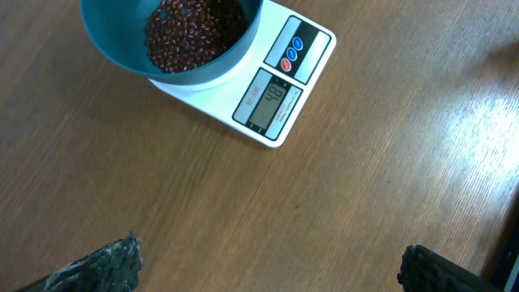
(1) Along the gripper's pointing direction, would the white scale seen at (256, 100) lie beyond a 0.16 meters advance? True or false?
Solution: True.
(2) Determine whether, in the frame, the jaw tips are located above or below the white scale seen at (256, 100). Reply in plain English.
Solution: The jaw tips appear below the white scale seen at (256, 100) in the frame.
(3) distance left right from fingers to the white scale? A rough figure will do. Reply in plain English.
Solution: Lining my fingers up with the white scale takes a sideways move of 0.02 meters left.
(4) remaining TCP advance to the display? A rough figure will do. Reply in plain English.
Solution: The remaining forward travel before the fingers are even with the display is 0.24 meters.
